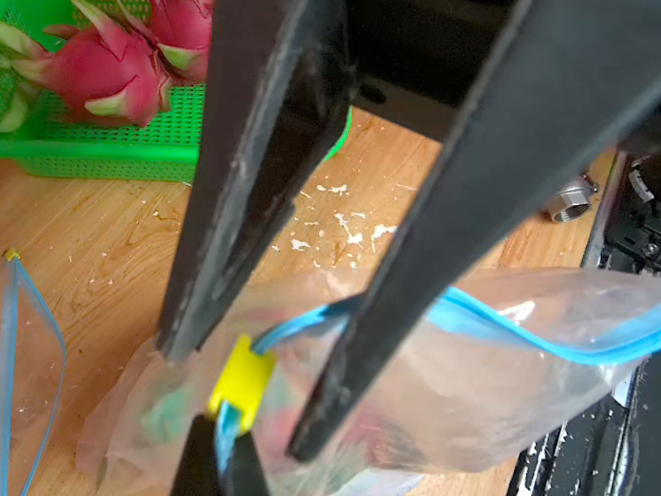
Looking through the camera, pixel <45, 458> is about 13.5 inches away.
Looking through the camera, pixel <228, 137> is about 3.5 inches away.
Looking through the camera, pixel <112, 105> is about 15.2 inches away.
